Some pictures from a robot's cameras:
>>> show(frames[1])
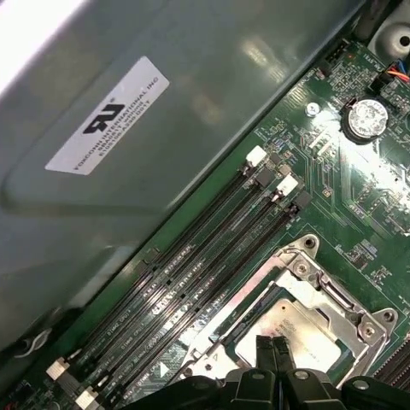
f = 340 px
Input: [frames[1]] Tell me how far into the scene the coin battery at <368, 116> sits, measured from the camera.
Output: 17.1 centimetres.
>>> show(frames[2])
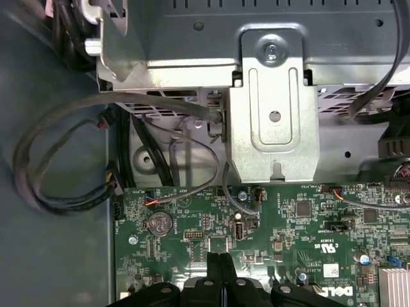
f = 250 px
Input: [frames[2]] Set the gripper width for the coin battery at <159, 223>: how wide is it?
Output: 2.1 centimetres.
